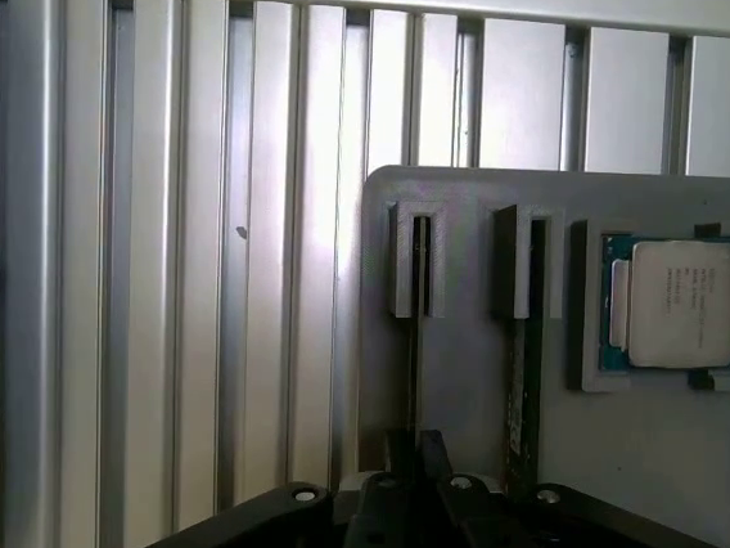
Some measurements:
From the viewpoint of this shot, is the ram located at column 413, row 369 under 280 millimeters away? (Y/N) Y
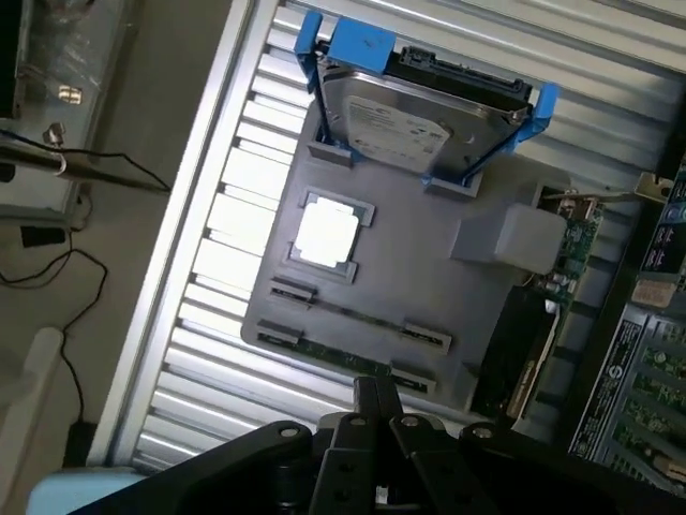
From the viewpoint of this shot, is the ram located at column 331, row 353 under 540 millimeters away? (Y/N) Y
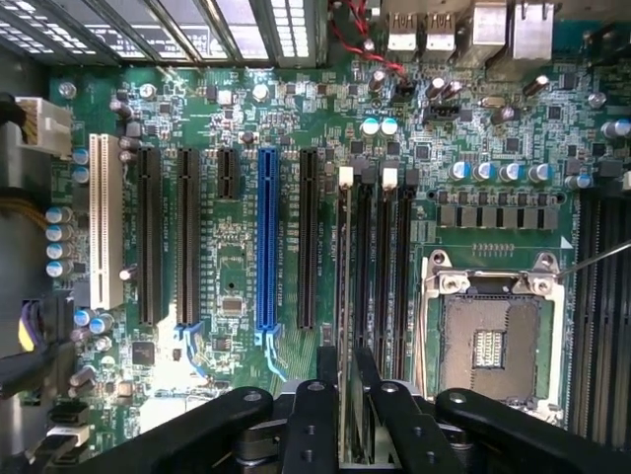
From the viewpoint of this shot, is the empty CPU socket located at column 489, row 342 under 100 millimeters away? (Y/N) N
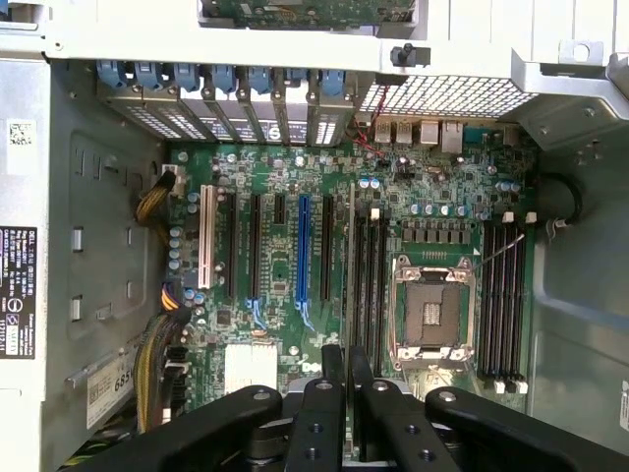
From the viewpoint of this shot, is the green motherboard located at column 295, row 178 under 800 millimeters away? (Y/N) Y
